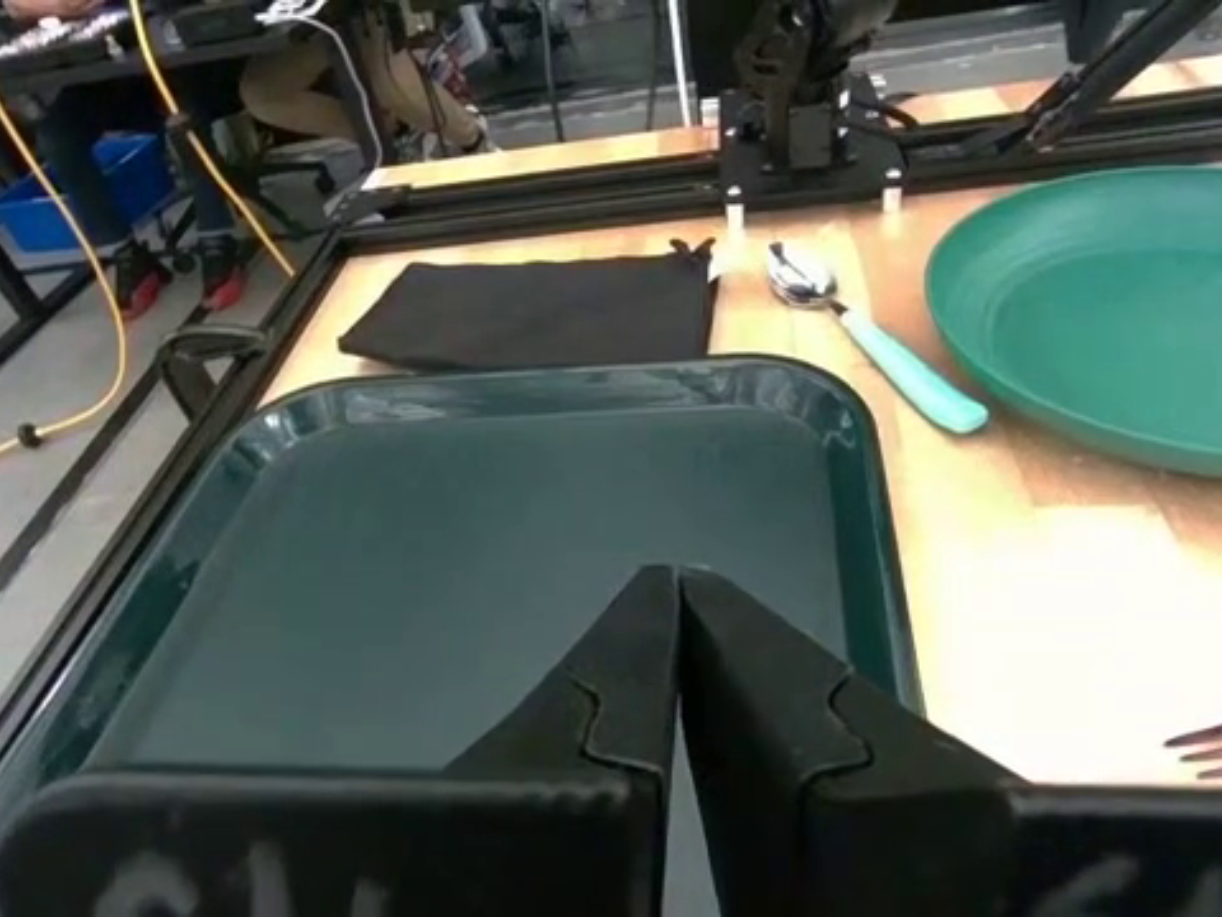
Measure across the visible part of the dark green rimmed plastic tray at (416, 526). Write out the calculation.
Real span: about 36.4 cm
Edges: (104, 614), (886, 508)
Span in the image = sqrt((886 - 104)^2 + (614 - 508)^2) = 789 px
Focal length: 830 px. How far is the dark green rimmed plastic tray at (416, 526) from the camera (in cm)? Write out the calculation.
Depth = focal length * real span / span in the image = 830 * 36.4 / 789 = 38.3 cm
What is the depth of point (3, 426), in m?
2.307
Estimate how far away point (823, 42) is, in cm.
52.0
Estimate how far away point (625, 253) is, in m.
0.591
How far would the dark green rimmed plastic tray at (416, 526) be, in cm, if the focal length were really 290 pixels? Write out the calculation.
Depth = focal length * real span / span in the image = 290 * 36.4 / 789 = 13.4 cm
